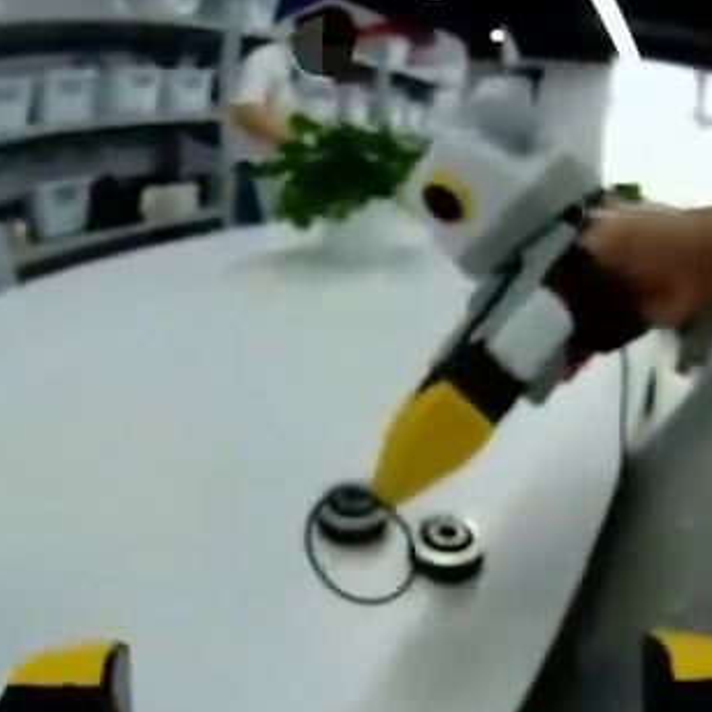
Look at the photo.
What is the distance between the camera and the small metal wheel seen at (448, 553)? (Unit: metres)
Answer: About 0.251 m.
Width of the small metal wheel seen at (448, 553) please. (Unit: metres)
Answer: About 0.035 m.
